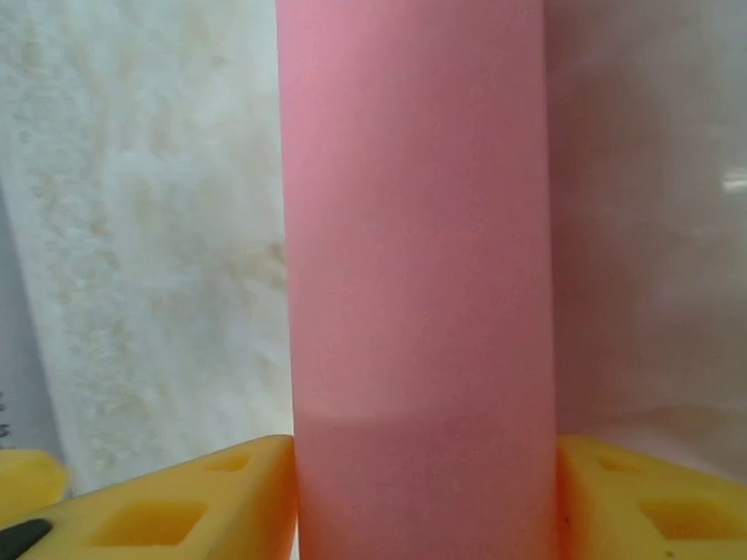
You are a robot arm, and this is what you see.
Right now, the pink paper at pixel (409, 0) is 0.071 m from the gripper tips.
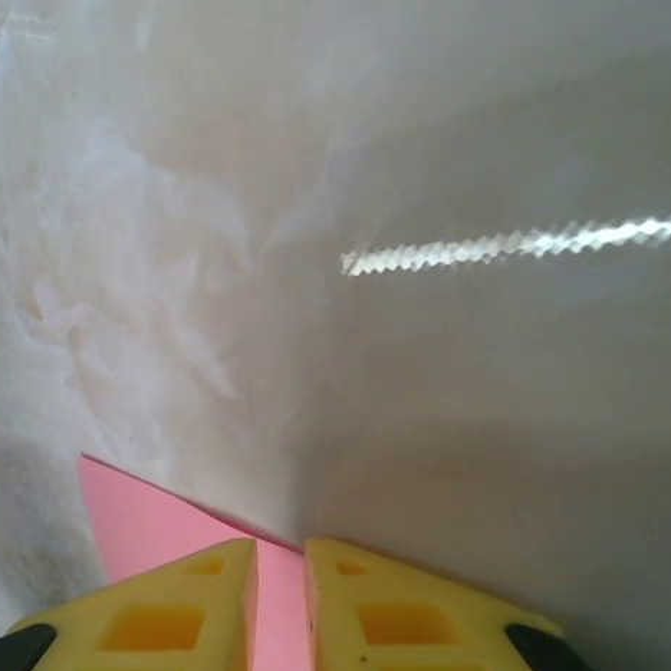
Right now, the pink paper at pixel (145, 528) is 0.054 m from the gripper tips.
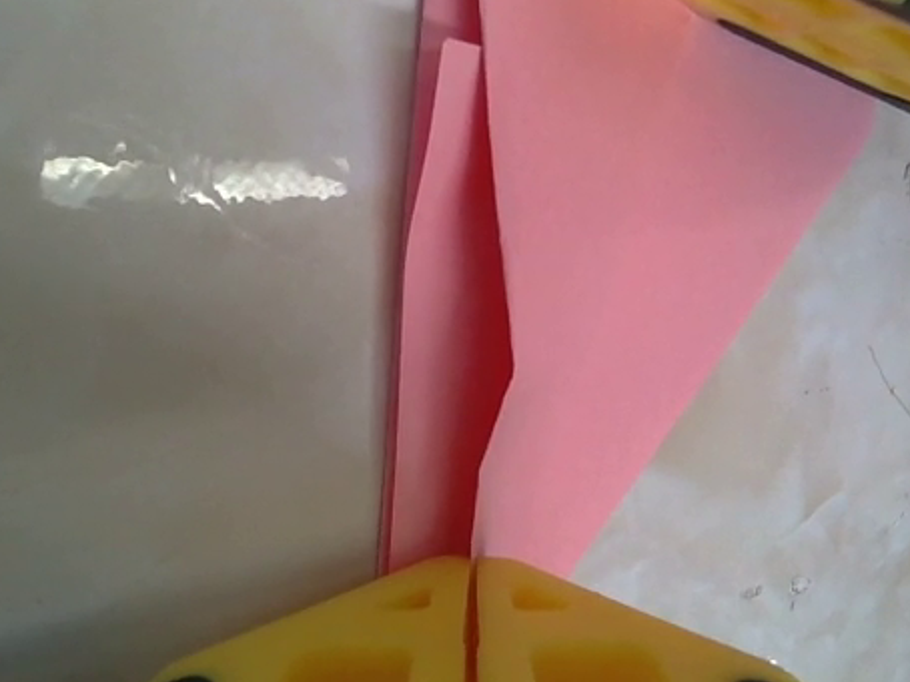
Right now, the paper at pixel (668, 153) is 0.064 m from the gripper tips.
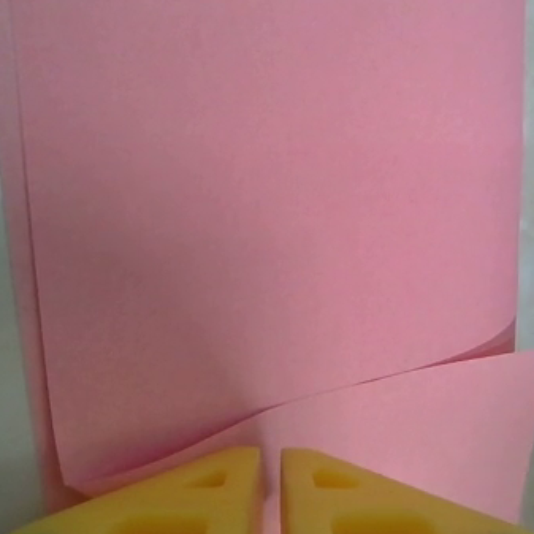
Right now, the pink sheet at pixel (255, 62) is 0.061 m from the gripper tips.
